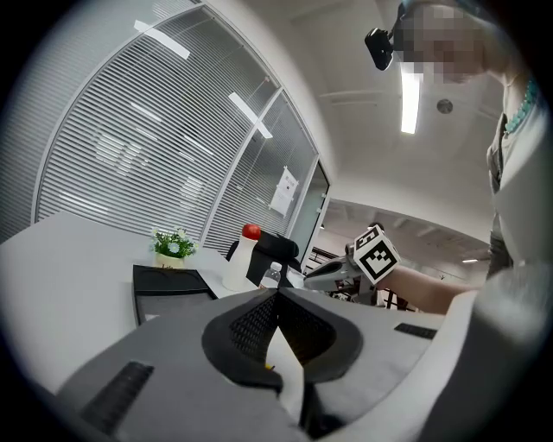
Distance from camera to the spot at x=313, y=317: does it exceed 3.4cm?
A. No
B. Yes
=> B
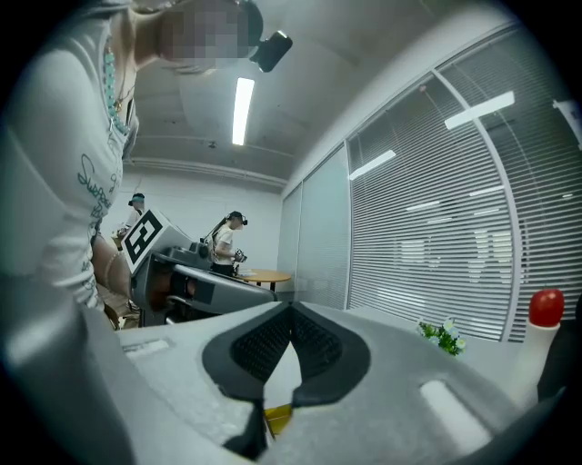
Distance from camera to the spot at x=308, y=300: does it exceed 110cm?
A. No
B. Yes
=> B
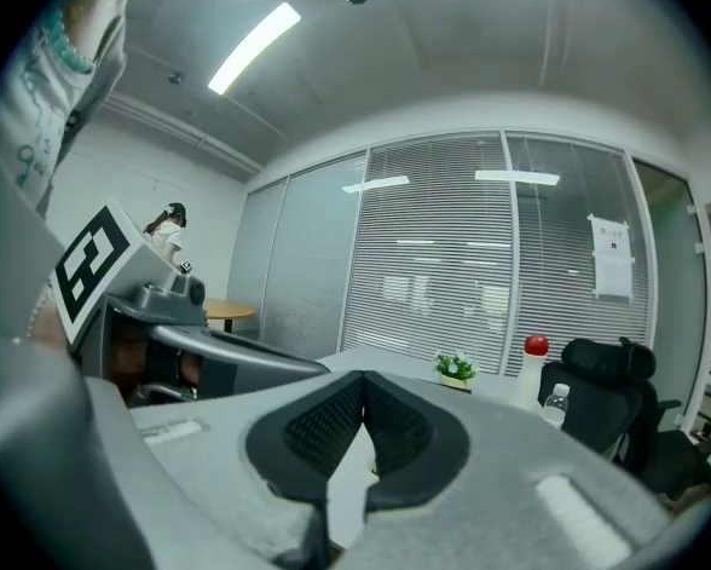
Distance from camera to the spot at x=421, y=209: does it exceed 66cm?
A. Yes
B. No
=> A
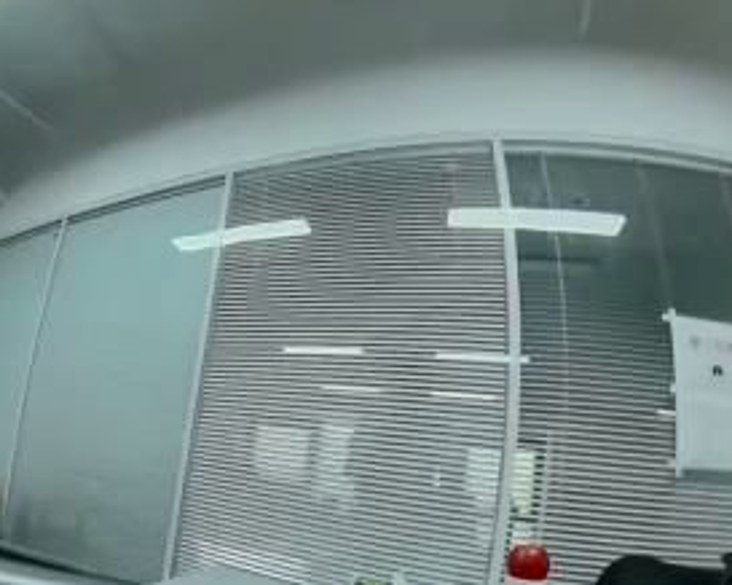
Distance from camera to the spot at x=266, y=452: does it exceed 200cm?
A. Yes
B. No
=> B
